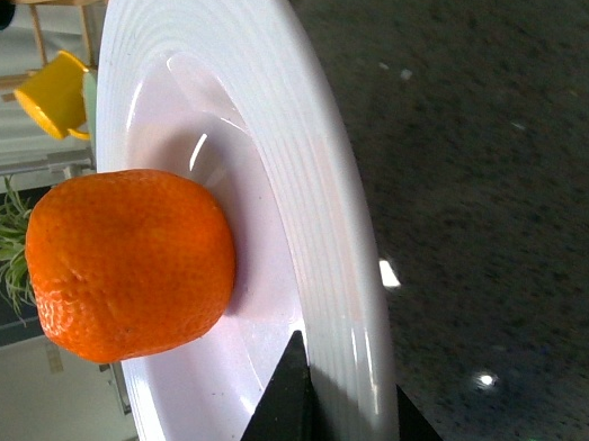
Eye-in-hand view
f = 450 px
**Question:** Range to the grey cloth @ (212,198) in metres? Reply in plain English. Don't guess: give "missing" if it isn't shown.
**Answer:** missing

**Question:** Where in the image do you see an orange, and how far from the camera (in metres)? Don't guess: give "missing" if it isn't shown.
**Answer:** (126,262), 0.138 meters

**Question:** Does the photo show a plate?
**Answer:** yes

